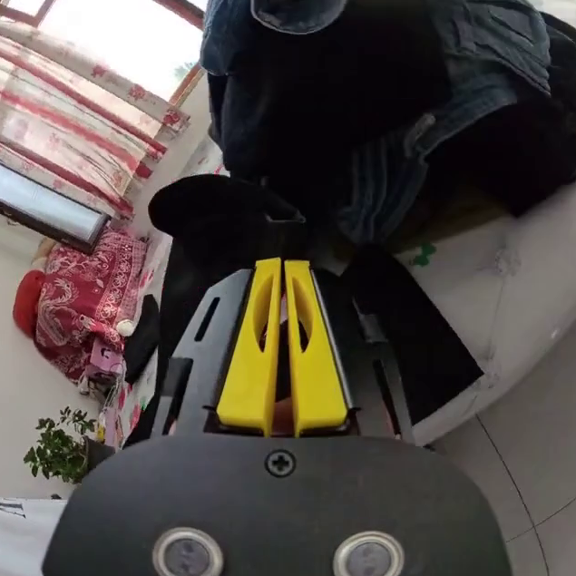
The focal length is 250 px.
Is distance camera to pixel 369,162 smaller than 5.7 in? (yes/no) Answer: no
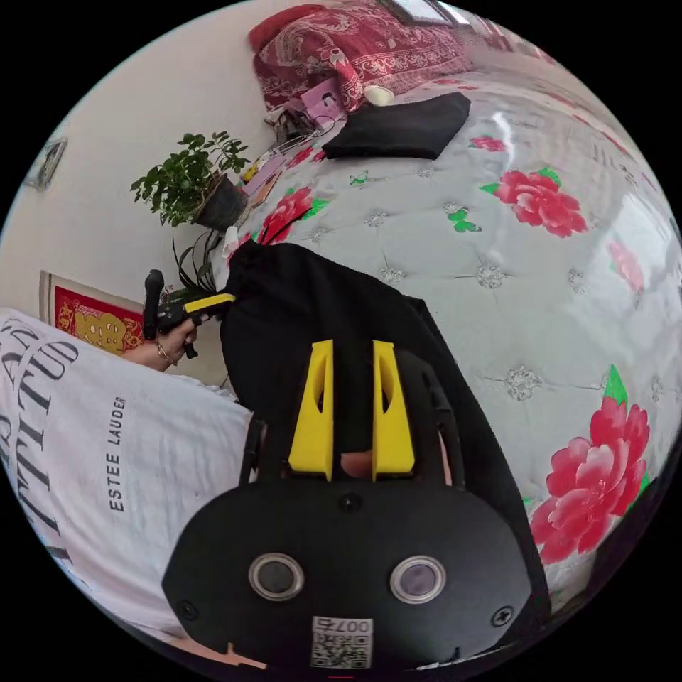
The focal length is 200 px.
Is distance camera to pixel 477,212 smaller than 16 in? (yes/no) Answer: yes
